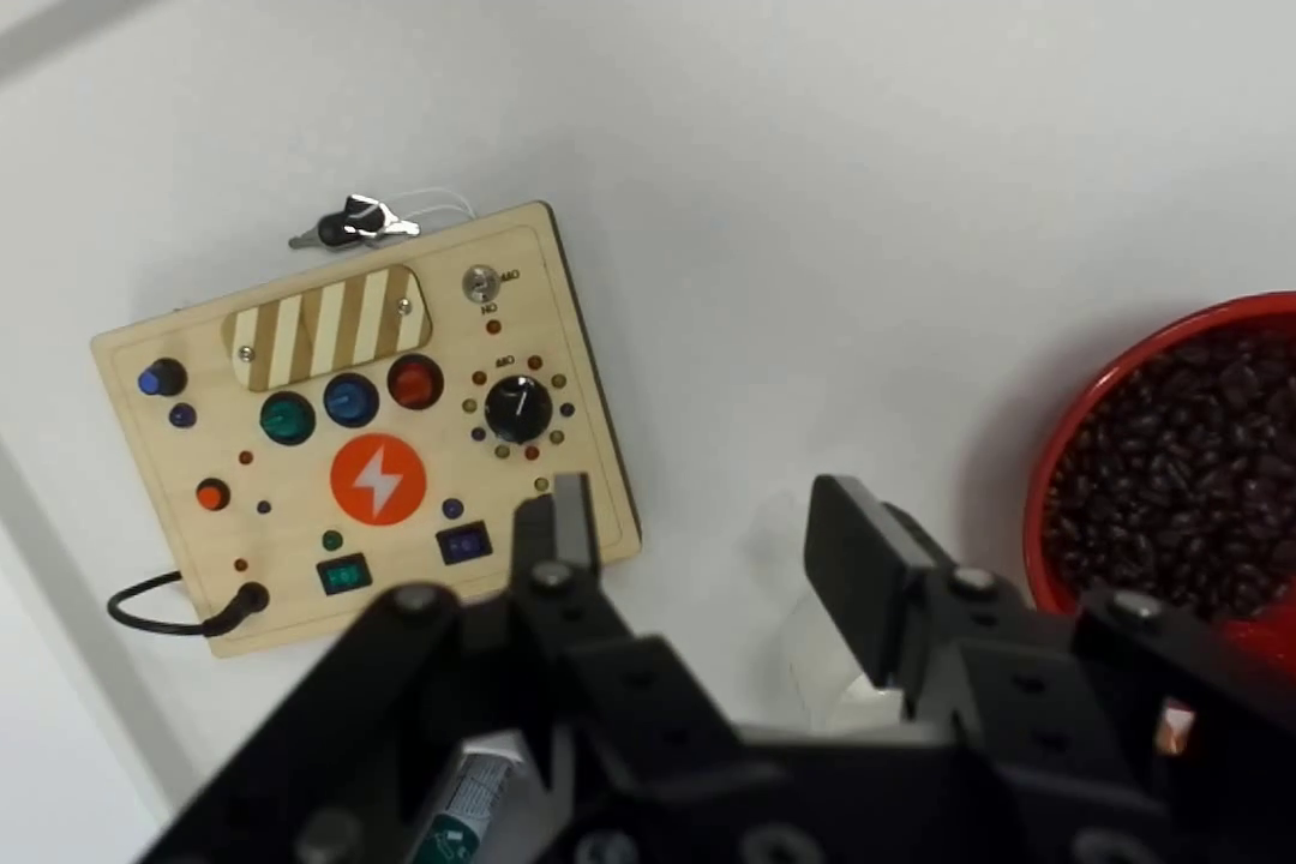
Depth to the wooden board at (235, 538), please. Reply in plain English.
About 14.8 in.
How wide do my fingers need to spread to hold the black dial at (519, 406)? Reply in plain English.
I'd estimate 1.0 in.
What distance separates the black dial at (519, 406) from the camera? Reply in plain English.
Estimated at 13.6 in.
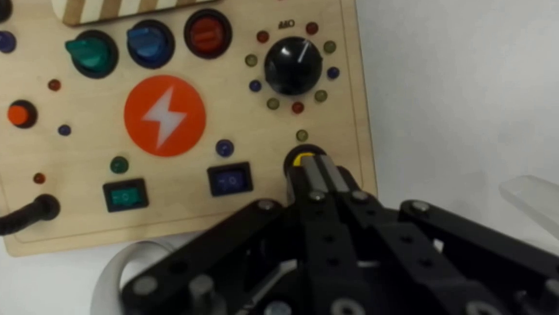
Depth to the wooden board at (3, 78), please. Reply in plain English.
About 6.9 in.
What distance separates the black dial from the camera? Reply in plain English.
Estimated at 6.2 in.
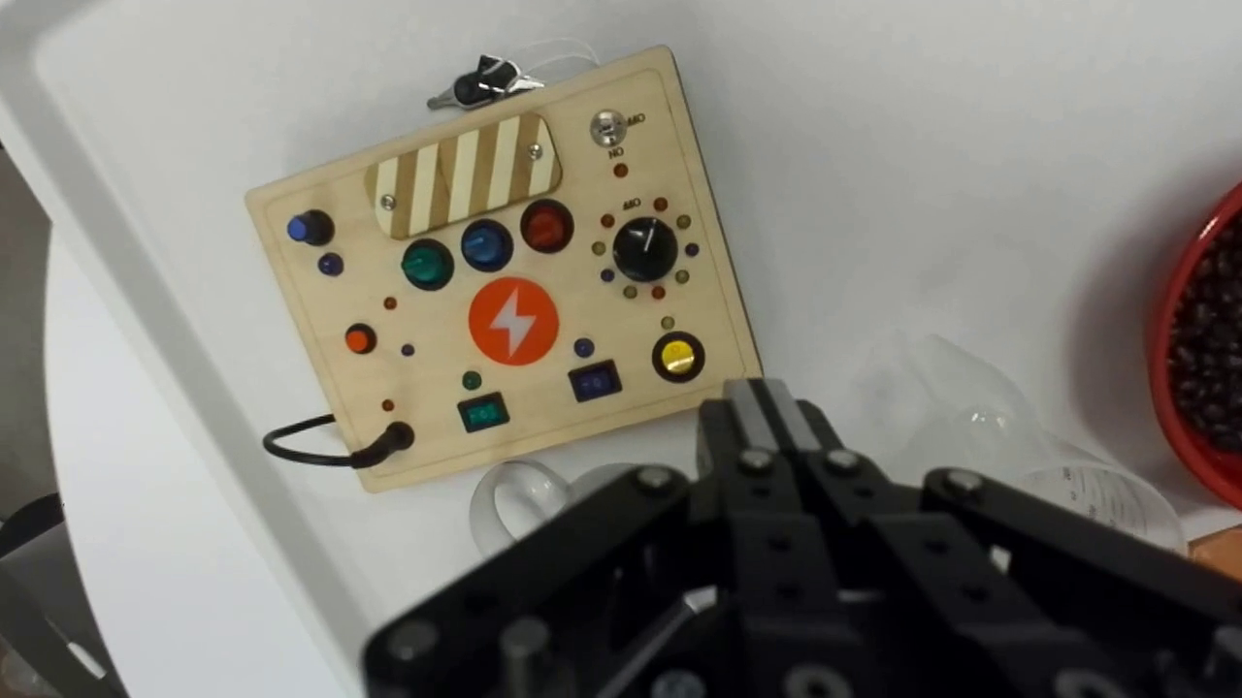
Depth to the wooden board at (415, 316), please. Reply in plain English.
About 12.5 in.
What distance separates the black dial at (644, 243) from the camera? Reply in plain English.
Estimated at 11.4 in.
